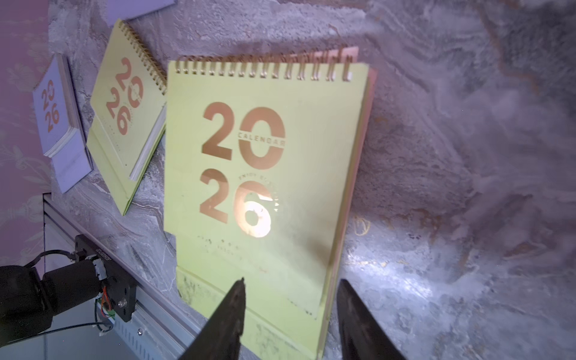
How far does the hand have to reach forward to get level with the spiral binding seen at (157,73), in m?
Estimated 0.203 m.
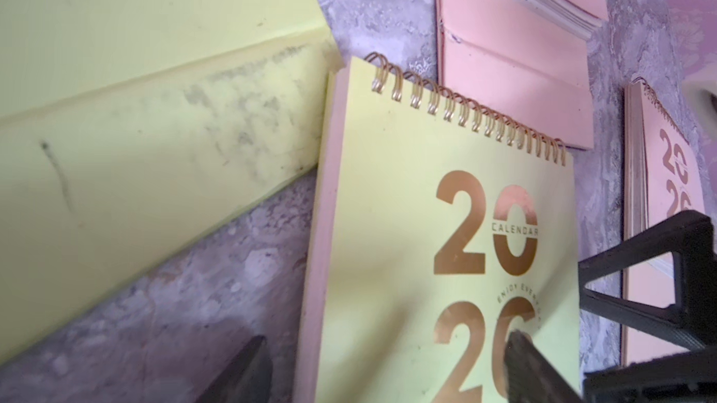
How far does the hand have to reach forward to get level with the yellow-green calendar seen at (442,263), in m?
Estimated 0.031 m.
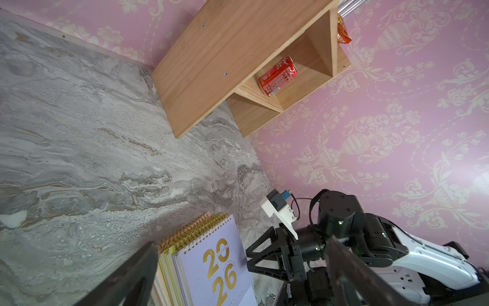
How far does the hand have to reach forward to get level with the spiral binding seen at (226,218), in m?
Estimated 0.194 m.
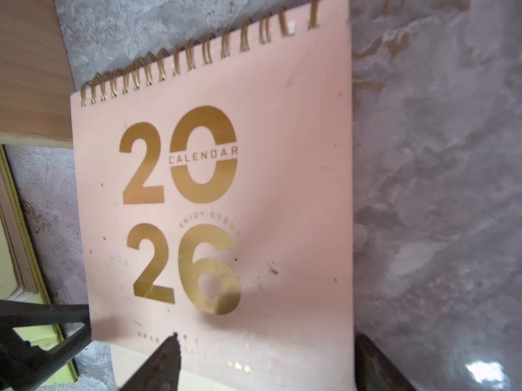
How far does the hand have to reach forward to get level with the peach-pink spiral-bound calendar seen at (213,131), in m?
Estimated 0.037 m.
